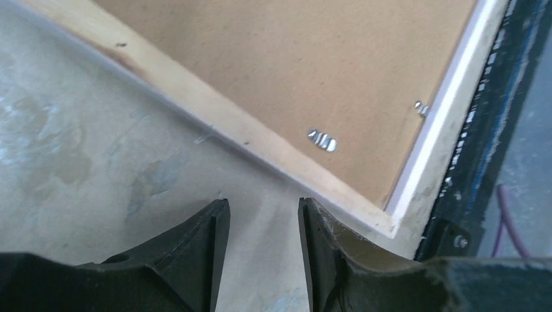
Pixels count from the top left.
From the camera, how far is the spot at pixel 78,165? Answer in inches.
Estimated at 4.5 inches.
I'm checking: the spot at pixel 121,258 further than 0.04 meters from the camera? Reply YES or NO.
YES
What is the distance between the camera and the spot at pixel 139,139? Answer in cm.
The spot at pixel 139,139 sits about 12.5 centimeters away.
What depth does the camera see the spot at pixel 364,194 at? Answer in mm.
Depth: 204 millimeters.
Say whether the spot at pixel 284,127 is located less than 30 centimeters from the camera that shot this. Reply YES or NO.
YES
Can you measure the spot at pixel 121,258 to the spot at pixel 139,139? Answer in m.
I get 0.067 meters.
